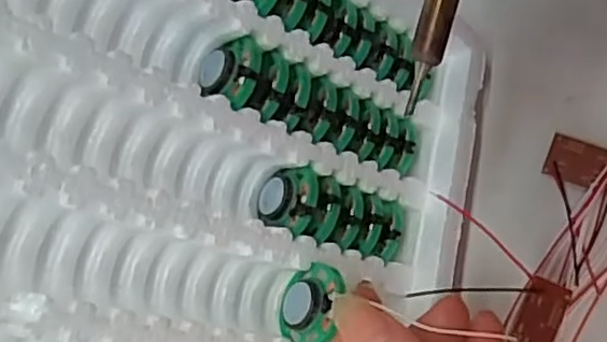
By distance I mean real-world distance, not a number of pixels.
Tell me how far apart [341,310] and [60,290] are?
0.078 meters

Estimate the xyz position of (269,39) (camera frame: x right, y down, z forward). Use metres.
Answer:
(-0.010, -0.043, 0.224)

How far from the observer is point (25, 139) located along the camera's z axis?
202 mm

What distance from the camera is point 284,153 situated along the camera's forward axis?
8.92 inches

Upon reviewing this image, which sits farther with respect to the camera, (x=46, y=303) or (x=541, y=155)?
(x=541, y=155)

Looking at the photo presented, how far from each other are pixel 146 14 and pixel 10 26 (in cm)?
4.7

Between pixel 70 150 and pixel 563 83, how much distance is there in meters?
0.202

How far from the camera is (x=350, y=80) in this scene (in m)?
0.244

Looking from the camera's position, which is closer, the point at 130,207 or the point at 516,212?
the point at 130,207

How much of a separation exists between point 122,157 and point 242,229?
4.2cm

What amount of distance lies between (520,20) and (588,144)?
0.067 metres

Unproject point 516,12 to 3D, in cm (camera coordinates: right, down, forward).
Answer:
(9.7, -7.3, 29.8)

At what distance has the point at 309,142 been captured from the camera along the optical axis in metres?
0.232

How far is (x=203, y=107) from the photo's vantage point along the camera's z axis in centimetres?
20.8

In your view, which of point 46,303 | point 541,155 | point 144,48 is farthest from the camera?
point 541,155

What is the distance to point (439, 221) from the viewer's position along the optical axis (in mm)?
256

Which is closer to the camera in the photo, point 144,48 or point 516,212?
point 144,48

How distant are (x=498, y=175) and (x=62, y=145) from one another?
0.170 m

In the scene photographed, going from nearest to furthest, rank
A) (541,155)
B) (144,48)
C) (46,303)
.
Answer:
1. (46,303)
2. (144,48)
3. (541,155)

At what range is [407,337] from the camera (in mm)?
198

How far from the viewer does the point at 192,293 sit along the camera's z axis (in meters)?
0.228

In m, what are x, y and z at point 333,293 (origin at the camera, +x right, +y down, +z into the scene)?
(0.010, 0.038, 0.217)

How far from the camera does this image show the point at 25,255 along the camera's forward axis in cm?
19.8
